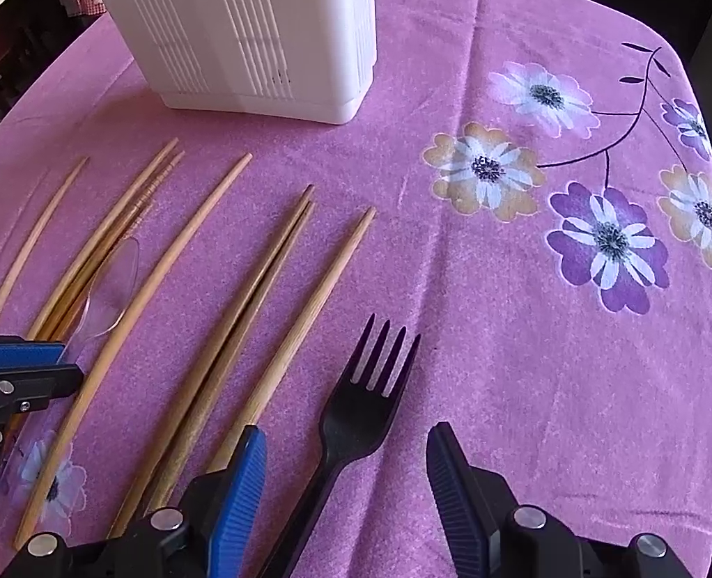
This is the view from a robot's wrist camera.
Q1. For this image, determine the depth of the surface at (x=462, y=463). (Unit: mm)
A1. 94 mm.

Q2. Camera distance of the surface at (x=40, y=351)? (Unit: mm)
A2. 158 mm.

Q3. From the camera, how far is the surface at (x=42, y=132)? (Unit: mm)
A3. 264 mm.

